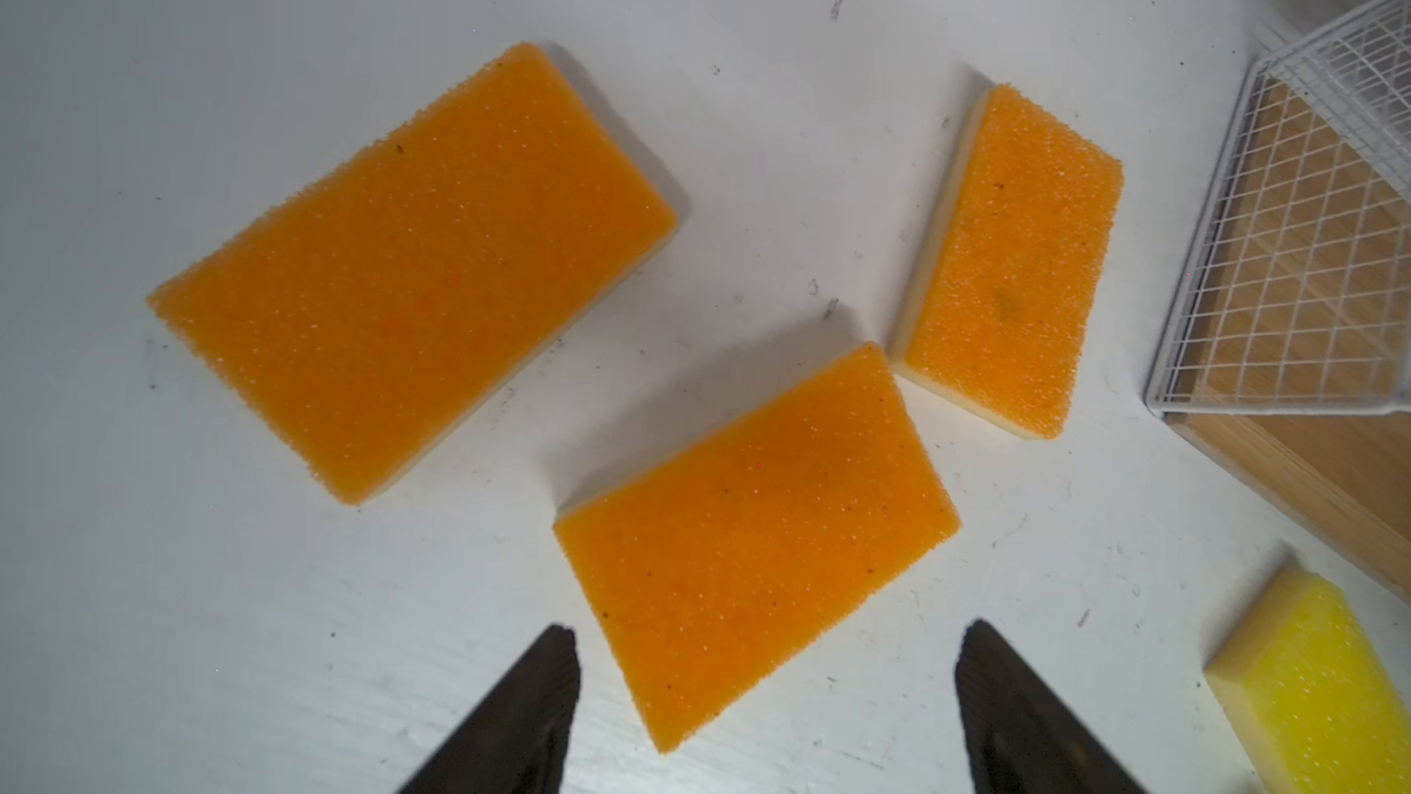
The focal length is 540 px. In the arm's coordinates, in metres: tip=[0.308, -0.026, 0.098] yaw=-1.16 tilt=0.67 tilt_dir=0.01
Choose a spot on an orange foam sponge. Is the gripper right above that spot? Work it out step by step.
Orange foam sponge: pixel (386, 294)
Where the gripper would land: (687, 555)
Error right in the picture ≈ -0.083 m
Error up in the picture ≈ 0.069 m
Picture right, in the arm's axes = (cos(yaw), sin(yaw)) = (cos(-1.16), sin(-1.16)) = (0.399, -0.917)
Picture up, in the arm's axes = (-sin(yaw), cos(yaw)) = (0.917, 0.399)
Move = error right * picture right + error up * picture up = -0.083 * (0.399, -0.917) + 0.069 * (0.917, 0.399) = (0.030, 0.104) m
Goal = tip + move = (0.308, -0.026) + (0.030, 0.104) = (0.338, 0.078) m
Distance to move = sqrt(0.030^2 + 0.104^2) = 0.108 m
Lined up (within 0.02 m)? 0.108 >= 0.02, so no
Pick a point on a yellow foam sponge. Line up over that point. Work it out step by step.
Yellow foam sponge: pixel (1314, 707)
Where the gripper would land: (687, 555)
Error right in the picture ≈ 0.263 m
Error up in the picture ≈ -0.074 m
Picture right, in the arm's axes = (cos(yaw), sin(yaw)) = (cos(-1.16), sin(-1.16)) = (0.399, -0.917)
Picture up, in the arm's axes = (-sin(yaw), cos(yaw)) = (0.917, 0.399)
Move = error right * picture right + error up * picture up = 0.263 * (0.399, -0.917) + (-0.074) * (0.917, 0.399) = (0.037, -0.271) m
Goal = tip + move = (0.308, -0.026) + (0.037, -0.271) = (0.345, -0.297) m
Distance to move = sqrt(0.037^2 + (-0.271)^2) = 0.274 m
Lined up to begin with (within 0.02 m)? 0.274 >= 0.02, so no
